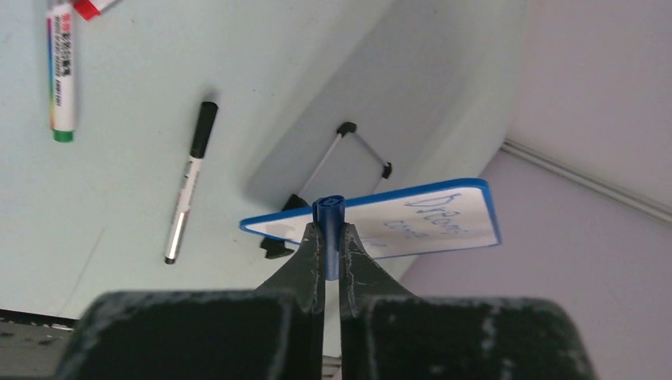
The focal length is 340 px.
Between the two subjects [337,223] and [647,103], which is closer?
[337,223]

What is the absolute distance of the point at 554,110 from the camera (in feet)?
2.368

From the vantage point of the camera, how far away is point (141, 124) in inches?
8.74

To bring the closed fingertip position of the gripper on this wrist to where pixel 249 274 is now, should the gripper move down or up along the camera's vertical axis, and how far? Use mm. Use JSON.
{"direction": "down", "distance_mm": 77}

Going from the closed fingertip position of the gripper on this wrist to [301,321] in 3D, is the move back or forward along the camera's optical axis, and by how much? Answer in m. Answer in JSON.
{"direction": "back", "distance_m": 0.107}

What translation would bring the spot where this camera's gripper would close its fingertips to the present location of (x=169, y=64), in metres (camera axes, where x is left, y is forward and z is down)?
(0.106, 0.067, -0.099)

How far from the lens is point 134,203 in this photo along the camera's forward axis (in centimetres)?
24.6

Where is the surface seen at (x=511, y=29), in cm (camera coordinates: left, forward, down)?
(-29.8, 58.2, -27.7)

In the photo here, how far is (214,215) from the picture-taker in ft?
1.006

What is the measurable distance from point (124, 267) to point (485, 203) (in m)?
0.288

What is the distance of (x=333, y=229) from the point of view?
0.136 metres

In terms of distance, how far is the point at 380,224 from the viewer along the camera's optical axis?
317mm

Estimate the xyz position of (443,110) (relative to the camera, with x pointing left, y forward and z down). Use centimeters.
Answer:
(-16.8, 54.7, -12.9)

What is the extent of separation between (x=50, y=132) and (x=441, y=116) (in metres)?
0.497

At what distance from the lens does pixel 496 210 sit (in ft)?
2.884

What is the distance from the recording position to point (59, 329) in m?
0.250

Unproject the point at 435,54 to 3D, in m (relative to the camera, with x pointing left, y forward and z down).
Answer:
(-0.126, 0.442, -0.178)

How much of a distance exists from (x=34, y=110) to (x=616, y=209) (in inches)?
40.29

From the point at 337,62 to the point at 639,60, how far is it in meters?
0.522

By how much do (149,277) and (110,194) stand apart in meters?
0.093

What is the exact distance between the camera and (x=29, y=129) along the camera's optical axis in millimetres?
182

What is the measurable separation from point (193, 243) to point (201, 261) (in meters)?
0.028

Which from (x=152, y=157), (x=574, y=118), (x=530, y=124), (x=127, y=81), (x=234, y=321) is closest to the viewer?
(x=234, y=321)

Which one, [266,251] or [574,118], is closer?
[266,251]

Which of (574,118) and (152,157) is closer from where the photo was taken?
(152,157)

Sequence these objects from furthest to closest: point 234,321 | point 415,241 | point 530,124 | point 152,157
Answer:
point 530,124, point 415,241, point 152,157, point 234,321

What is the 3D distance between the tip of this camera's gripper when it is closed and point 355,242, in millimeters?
29
